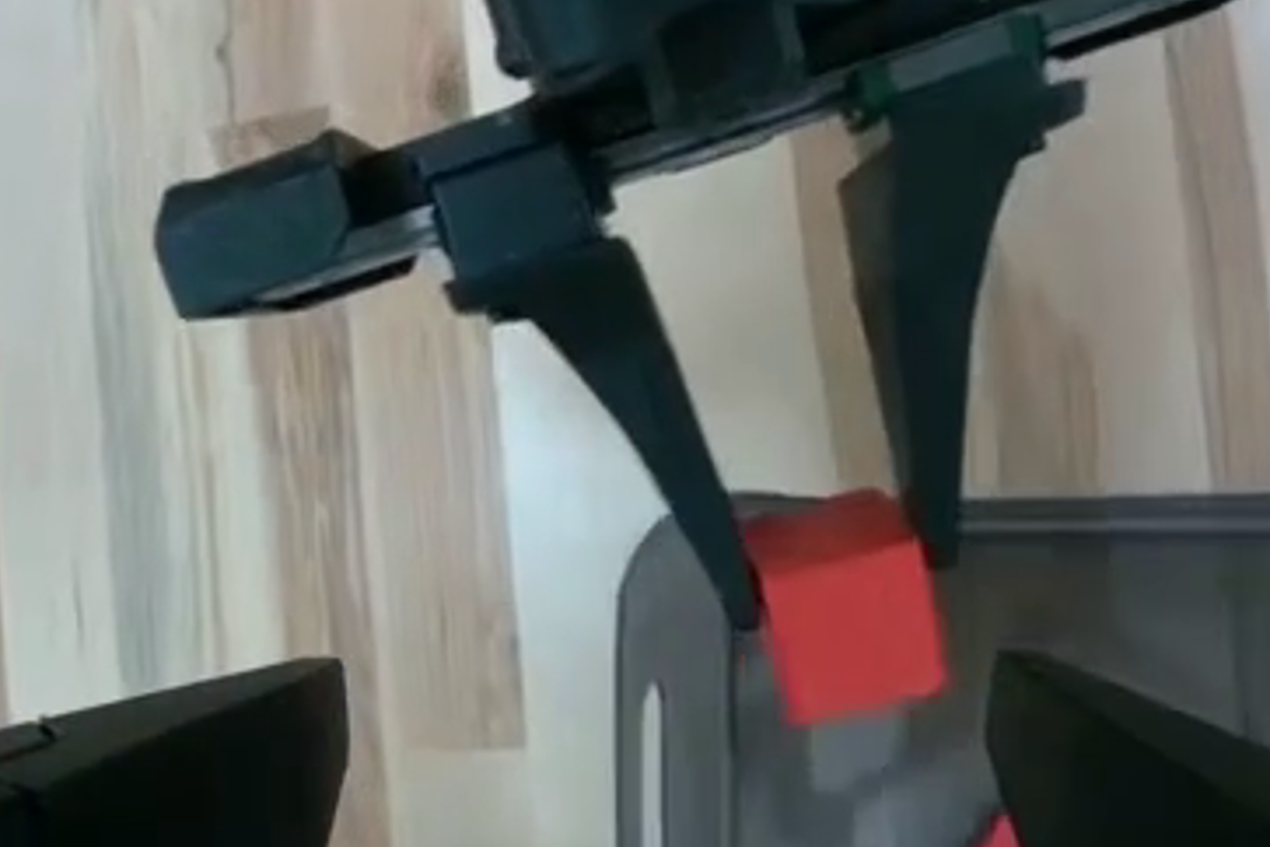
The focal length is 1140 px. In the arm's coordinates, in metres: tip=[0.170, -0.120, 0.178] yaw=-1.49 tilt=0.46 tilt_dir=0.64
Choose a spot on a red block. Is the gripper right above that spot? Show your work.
Red block: pixel (855, 645)
Where the gripper would land: (790, 614)
Gap right in the image ≈ 0.017 m
Gap up in the image ≈ 0.000 m
Image right, in the arm's axes = (cos(yaw), sin(yaw)) = (cos(-1.49), sin(-1.49)) = (0.081, -0.997)
Image up, in the arm's axes = (-sin(yaw), cos(yaw)) = (0.997, 0.081)
Move = gap right * image right + gap up * image up = 0.017 * (0.081, -0.997) + 0.000 * (0.997, 0.081) = (0.001, -0.017) m
New position = tip + move = (0.170, -0.120) + (0.001, -0.017) = (0.171, -0.137) m
Length of the move = sqrt(0.001^2 + (-0.017)^2) = 0.017 m
Lined up (within 0.02 m)? 0.017 < 0.02, so yes
